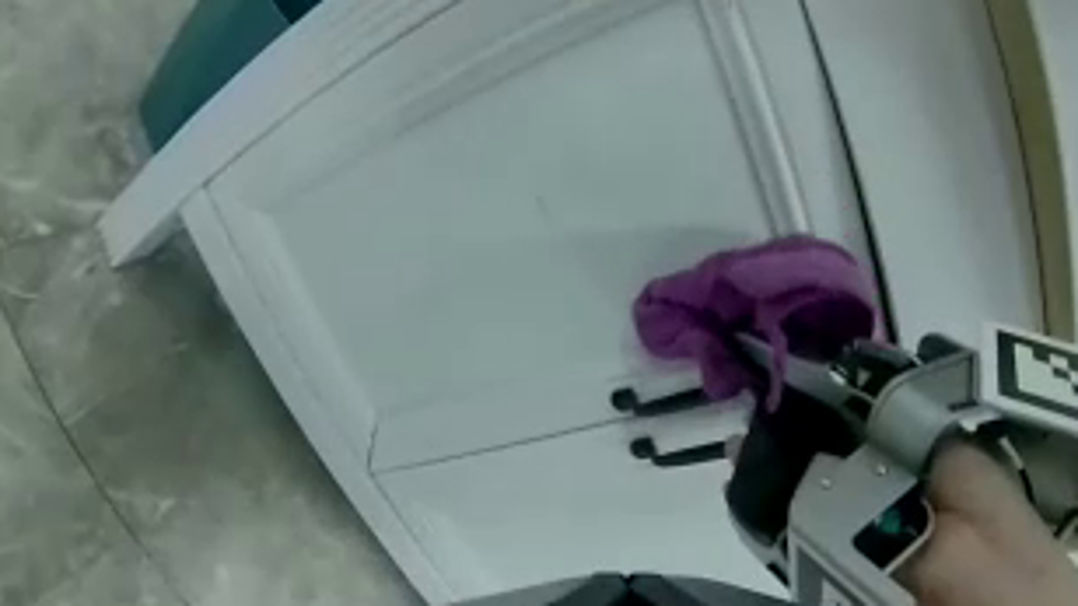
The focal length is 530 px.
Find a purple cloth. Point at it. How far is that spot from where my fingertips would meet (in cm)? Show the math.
Where the fingertips would meet: at (658, 558), depth ≈ 11.0 cm
Purple cloth: at (803, 295), depth ≈ 27.2 cm
Ahead = object depth - fingertip depth = 27.2 - 11.0 = 16.2 cm
Right of the fingertips ≈ 8.8 cm
Down from the fingertips ≈ -6.4 cm
Distance = sqrt(ahead^2 + right^2 + down^2) = sqrt(16.2^2 + 8.8^2 + (-6.4)^2) = 19.5 cm
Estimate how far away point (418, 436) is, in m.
0.42
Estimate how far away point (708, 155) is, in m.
0.28
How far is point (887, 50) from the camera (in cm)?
23.9
